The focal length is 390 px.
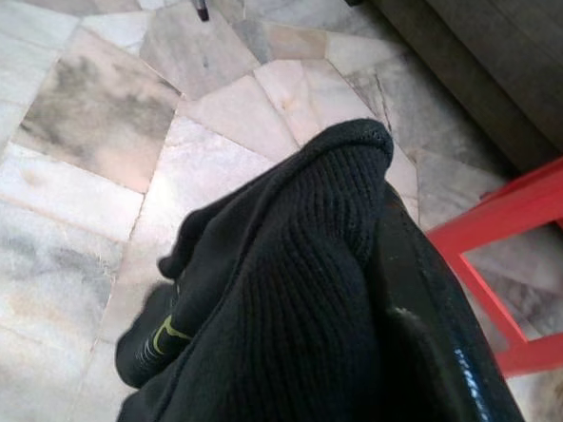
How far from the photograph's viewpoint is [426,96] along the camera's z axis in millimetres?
1064

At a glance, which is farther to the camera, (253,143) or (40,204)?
(253,143)

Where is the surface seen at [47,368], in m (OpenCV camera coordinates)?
(-0.401, 0.269, 0.654)

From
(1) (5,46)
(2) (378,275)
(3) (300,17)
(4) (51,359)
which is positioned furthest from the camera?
(3) (300,17)

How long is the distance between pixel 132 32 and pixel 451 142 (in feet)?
2.86

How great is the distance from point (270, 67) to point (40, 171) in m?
0.59

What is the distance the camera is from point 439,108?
3.466 feet

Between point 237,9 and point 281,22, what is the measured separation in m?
0.13

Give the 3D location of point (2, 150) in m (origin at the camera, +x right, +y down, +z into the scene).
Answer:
(-0.569, -0.123, 0.771)

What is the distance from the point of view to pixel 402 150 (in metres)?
0.98

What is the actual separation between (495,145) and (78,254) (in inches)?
41.17

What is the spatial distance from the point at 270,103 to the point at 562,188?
63.0 centimetres

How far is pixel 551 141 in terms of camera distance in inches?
32.66

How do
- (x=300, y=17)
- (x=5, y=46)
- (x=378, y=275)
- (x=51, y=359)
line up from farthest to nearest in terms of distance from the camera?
(x=300, y=17) → (x=5, y=46) → (x=51, y=359) → (x=378, y=275)

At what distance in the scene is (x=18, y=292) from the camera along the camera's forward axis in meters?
0.68

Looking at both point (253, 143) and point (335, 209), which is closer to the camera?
point (335, 209)

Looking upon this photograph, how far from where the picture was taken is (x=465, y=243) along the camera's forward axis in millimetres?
764

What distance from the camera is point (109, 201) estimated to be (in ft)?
2.54

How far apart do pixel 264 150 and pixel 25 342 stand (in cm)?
59.6

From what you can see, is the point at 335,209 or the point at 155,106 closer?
the point at 335,209

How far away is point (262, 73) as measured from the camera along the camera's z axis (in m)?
0.98

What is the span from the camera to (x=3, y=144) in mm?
777

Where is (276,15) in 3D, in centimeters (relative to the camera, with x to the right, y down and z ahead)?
(-1.5, -55.4, 107.2)
